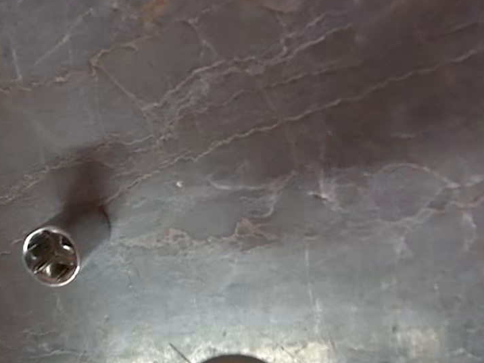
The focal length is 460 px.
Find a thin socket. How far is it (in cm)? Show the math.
Location: (61, 245)
Edge pixels: (28, 270), (108, 220)
Size in pixels = √((108 - 28)² + (270 - 220)²) = 94 px
True size ≈ 2.8 cm
Depth = focal length × true size / size in pixels = 460 × 2.8 / 94 = 13.7 cm
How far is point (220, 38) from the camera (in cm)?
14.1
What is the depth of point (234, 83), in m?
0.143
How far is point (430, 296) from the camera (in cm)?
15.1
